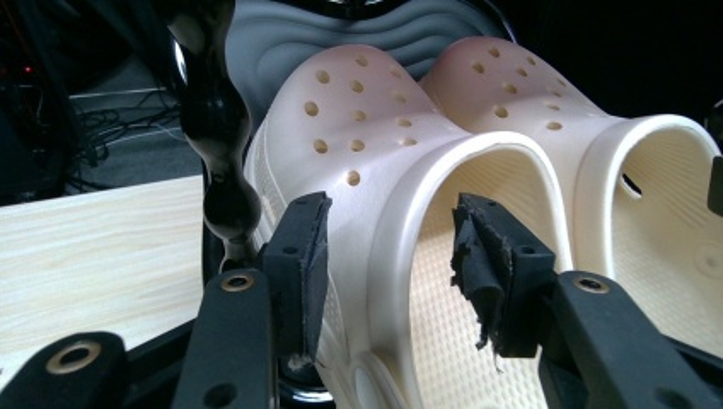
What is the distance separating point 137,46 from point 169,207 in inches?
65.91

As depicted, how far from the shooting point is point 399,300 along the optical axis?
9.2 centimetres

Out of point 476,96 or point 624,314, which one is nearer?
point 624,314

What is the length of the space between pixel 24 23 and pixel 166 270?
4.015 ft

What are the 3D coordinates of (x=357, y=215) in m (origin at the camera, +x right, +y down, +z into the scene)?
(-0.001, 0.003, 0.111)

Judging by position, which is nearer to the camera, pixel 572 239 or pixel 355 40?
pixel 572 239

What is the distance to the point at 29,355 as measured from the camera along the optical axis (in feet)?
0.904

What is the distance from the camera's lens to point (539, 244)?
75mm

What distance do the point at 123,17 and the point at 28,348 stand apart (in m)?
1.800

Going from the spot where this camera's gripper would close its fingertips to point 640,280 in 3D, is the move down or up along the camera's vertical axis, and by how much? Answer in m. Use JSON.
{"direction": "down", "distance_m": 0.031}

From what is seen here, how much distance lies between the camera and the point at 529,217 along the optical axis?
0.138 metres

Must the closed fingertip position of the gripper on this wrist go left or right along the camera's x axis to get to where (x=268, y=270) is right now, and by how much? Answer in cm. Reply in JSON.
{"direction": "left", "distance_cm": 2.9}

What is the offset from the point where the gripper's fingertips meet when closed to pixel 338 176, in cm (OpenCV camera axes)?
(-1.8, -1.8, 2.0)

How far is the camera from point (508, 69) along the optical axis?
20.8 cm

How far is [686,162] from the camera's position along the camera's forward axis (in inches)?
6.36

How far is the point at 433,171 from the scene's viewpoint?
0.093 meters

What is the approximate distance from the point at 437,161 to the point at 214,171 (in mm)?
60

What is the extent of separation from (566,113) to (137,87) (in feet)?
6.893

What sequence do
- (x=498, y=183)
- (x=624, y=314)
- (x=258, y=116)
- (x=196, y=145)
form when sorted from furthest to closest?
(x=258, y=116) → (x=498, y=183) → (x=196, y=145) → (x=624, y=314)

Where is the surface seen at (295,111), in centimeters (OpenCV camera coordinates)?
(-3.2, -4.5, 17.8)

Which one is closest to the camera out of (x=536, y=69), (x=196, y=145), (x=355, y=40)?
(x=196, y=145)

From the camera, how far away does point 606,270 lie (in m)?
0.142

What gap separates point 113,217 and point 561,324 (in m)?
0.451

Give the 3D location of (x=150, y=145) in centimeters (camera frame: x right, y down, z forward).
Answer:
(-96.3, -27.1, 168.2)

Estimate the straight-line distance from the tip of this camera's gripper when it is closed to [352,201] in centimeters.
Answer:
1.6

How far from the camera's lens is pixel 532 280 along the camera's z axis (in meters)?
0.075

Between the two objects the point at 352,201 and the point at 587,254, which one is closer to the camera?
the point at 352,201
